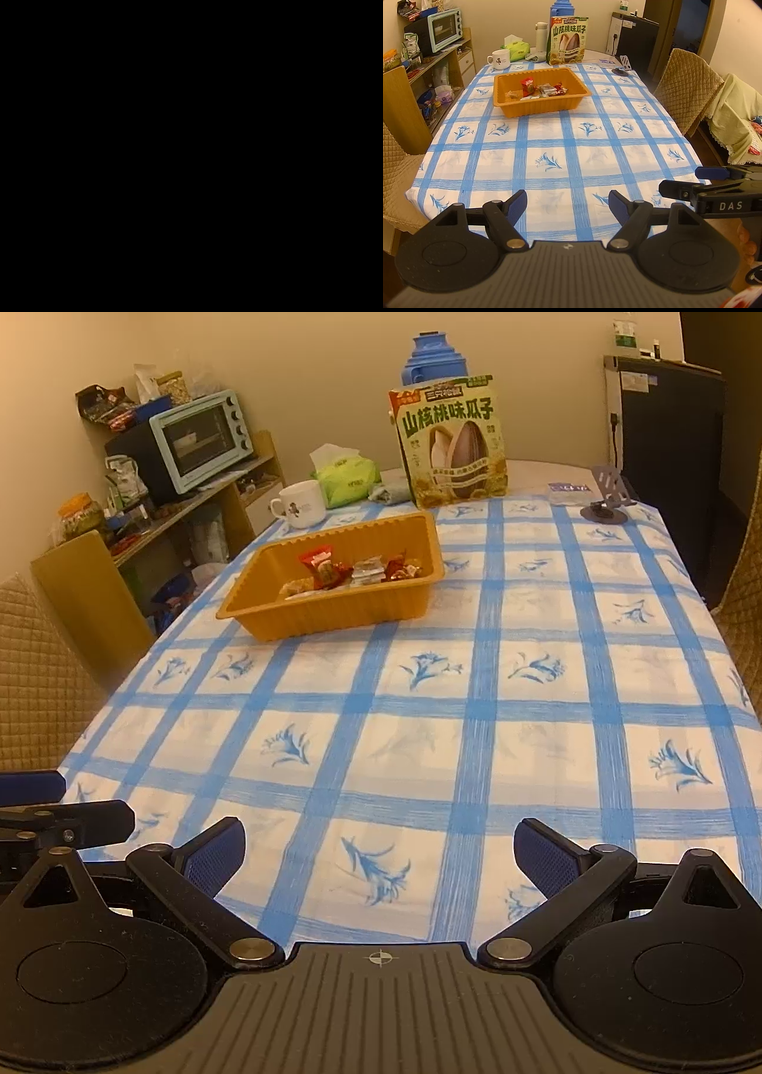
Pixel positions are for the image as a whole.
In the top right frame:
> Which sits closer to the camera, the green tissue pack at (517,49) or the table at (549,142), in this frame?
the table
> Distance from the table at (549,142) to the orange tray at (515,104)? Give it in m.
approximately 0.132 m
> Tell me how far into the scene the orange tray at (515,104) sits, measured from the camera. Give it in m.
approximately 0.433 m
